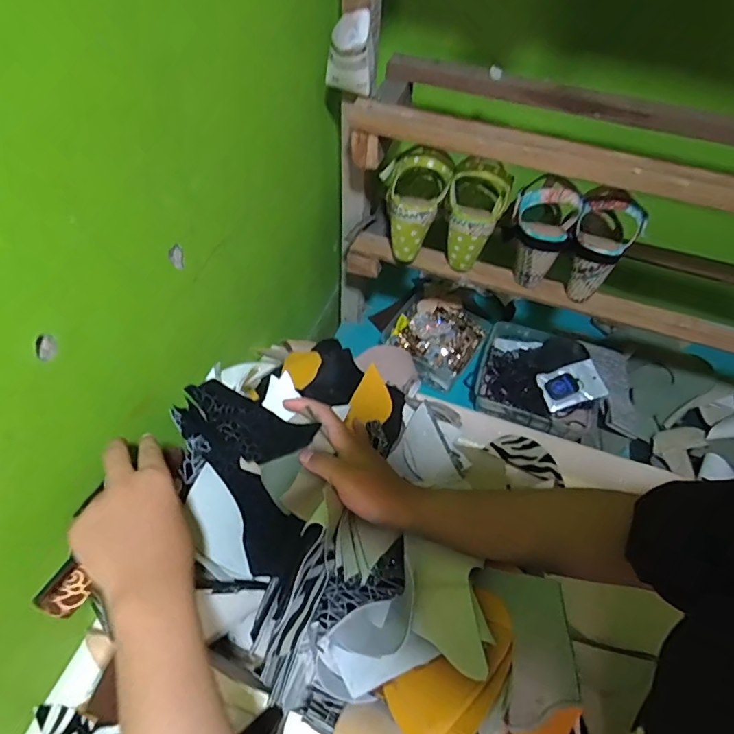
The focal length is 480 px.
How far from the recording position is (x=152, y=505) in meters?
0.340

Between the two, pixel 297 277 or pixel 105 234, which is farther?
pixel 297 277

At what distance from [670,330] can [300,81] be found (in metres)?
0.578

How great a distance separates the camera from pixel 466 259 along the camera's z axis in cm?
68.7

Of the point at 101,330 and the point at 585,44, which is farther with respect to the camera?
the point at 585,44

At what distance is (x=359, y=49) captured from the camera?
556 millimetres

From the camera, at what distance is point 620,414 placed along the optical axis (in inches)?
30.76

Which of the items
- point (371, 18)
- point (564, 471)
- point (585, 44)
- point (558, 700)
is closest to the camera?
point (558, 700)

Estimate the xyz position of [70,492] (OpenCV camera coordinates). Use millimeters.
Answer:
(-256, 108, 415)

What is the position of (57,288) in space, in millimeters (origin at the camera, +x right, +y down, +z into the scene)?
(-212, -54, 330)

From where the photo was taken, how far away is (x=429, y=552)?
0.409 metres

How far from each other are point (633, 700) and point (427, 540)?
28.6cm

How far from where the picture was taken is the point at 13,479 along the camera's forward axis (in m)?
0.347

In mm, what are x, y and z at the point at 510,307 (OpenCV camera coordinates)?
(295, -122, 993)

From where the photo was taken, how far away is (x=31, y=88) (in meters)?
0.272

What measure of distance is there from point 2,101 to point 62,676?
50.3 centimetres

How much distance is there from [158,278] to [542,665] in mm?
447

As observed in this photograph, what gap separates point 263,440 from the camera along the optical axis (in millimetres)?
416

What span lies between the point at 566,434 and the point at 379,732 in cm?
55.2

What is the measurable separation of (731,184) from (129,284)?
0.606 metres

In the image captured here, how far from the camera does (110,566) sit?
32.0cm

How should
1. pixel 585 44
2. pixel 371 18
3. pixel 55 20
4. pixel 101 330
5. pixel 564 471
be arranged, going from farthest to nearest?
pixel 585 44 > pixel 564 471 > pixel 371 18 > pixel 101 330 > pixel 55 20

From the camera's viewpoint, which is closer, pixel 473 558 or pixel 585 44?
pixel 473 558
